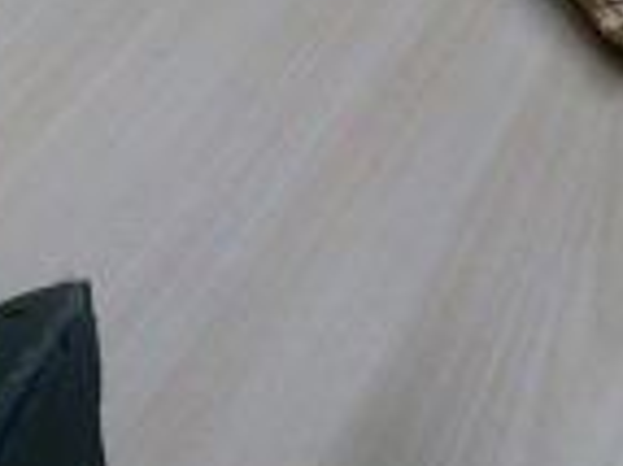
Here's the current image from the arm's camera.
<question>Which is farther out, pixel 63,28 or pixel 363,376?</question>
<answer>pixel 63,28</answer>
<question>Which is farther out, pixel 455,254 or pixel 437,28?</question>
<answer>pixel 437,28</answer>
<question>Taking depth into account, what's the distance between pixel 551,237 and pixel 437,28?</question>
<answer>about 6.2 cm</answer>
